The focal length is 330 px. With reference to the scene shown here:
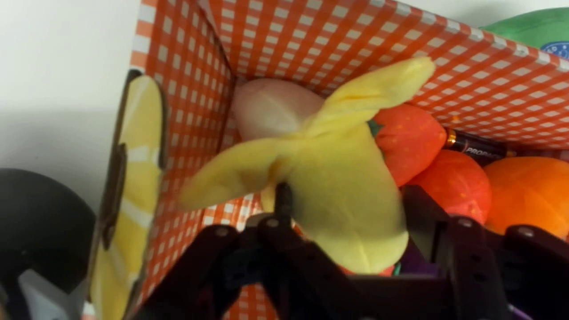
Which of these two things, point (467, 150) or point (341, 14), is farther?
point (467, 150)

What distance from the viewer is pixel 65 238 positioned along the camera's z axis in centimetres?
15.9

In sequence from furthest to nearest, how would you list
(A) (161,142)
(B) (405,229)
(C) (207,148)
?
(C) (207,148)
(B) (405,229)
(A) (161,142)

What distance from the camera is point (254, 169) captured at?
0.155 metres

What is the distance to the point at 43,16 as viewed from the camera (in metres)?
0.192

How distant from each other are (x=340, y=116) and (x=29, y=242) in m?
0.147

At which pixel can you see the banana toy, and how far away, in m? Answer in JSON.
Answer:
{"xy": [350, 190], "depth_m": 0.152}

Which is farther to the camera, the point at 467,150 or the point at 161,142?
the point at 467,150

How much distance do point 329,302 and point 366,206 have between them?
0.080 metres

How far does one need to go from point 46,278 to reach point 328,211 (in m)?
0.122

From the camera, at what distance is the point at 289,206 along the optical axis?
139 mm

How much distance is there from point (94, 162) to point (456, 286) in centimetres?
20.5

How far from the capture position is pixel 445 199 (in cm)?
17.9

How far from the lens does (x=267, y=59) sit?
0.173 metres

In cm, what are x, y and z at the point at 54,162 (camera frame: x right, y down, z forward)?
(-14.2, 0.1, 20.0)

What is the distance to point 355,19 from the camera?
129 millimetres

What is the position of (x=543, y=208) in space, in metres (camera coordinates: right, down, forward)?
(0.144, 0.027, 0.183)

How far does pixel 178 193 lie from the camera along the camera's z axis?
16.1 centimetres
